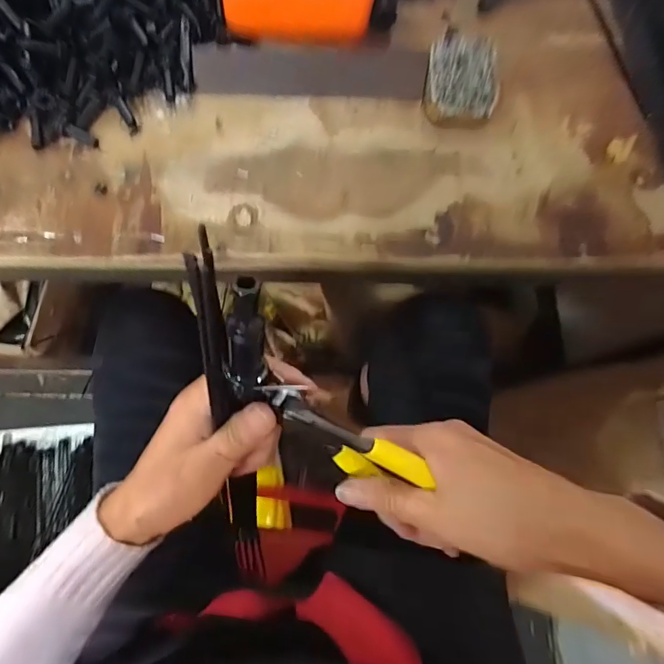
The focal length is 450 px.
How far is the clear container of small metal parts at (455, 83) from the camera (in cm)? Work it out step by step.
Edges: (452, 27), (452, 126)
Actual size ~ 9.2 cm
Apparent size = 126 - 27 = 99 px
Distance from the camera = focal length * actual size / apparent size = 450 * 9.2 / 99 = 41.8 cm
